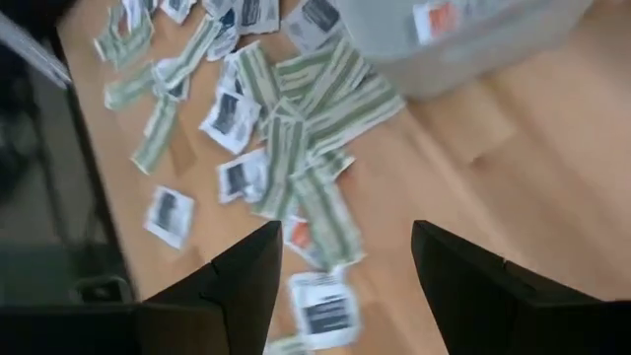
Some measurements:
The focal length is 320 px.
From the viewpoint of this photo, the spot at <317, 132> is 256 mm away.
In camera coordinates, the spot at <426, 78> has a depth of 190 mm.
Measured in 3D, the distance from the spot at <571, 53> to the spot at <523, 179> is 83 mm.
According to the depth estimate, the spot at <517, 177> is 198 mm from the camera.
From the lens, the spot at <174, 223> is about 312 mm away.
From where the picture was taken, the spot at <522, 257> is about 191 mm away.
